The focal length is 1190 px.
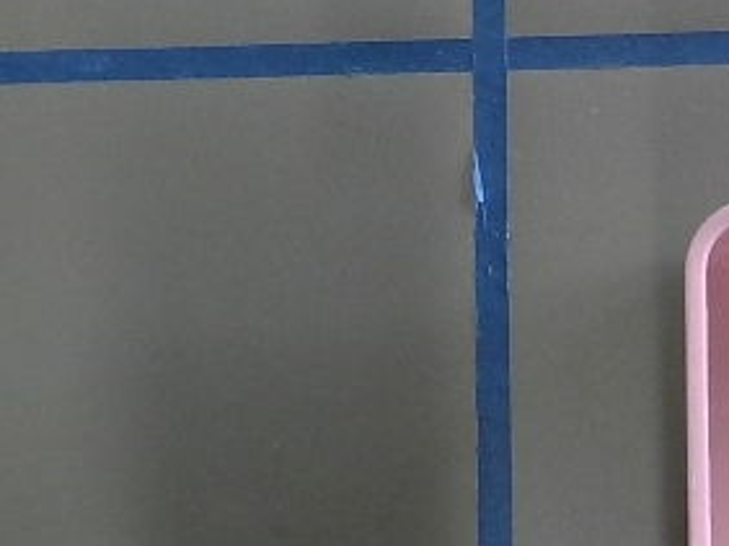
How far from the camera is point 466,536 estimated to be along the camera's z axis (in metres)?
0.357

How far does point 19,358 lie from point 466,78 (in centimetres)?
15.9

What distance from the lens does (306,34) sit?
36.2 centimetres

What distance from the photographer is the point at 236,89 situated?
366 mm

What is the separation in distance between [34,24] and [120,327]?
0.318 feet

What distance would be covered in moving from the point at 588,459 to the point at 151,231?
0.481 feet

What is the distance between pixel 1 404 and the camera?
381 millimetres

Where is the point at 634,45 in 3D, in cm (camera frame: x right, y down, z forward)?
(8.0, -6.7, 34.5)

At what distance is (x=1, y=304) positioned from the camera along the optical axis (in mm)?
380

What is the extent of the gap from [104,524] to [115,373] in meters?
0.044

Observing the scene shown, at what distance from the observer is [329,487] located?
1.194 ft

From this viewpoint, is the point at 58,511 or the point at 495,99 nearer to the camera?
the point at 495,99

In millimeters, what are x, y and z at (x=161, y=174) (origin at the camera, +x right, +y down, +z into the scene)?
(-61, -30, 371)

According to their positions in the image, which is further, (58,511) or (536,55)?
(58,511)

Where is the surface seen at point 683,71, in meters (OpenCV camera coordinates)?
(0.094, -0.059, 0.342)

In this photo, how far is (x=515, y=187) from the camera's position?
352mm

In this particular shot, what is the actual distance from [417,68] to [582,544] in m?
0.147

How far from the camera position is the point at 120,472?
0.375 m

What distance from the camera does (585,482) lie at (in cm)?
35.1

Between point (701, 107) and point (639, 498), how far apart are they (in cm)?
11.5
